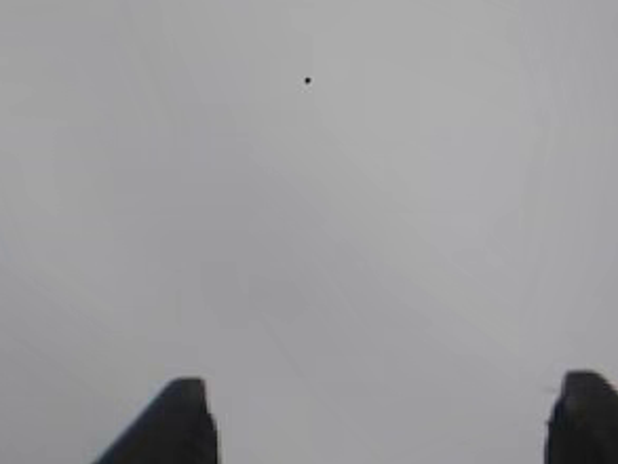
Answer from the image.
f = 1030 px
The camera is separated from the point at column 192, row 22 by 366 mm.
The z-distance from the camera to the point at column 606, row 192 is 381 mm.
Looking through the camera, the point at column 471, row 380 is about 374 mm away.
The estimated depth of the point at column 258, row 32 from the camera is 369 mm.
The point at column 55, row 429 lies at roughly 359 mm from the camera.
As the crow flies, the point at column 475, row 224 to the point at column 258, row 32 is 105 mm.
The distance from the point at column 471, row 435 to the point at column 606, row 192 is 103 mm.
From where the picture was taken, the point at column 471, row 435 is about 374 mm away.
